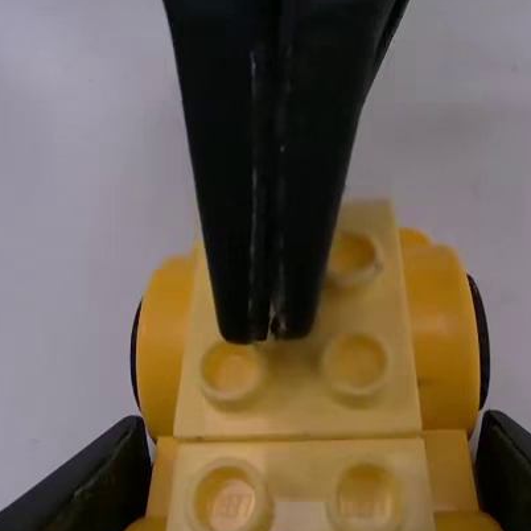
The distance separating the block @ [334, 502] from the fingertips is 3 centimeters.
